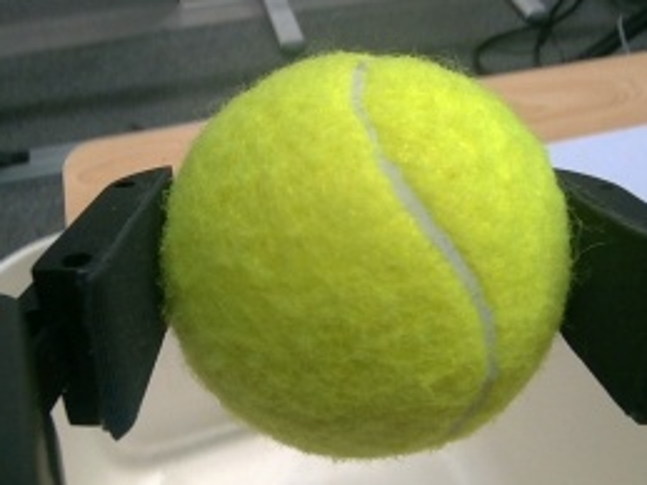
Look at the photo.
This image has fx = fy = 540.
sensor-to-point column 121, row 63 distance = 144 centimeters
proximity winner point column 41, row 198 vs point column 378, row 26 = point column 41, row 198
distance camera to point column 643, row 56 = 51 centimeters
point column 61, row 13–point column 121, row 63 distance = 28 centimeters
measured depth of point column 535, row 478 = 25 centimeters
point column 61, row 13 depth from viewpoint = 153 centimeters
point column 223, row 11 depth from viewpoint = 162 centimeters
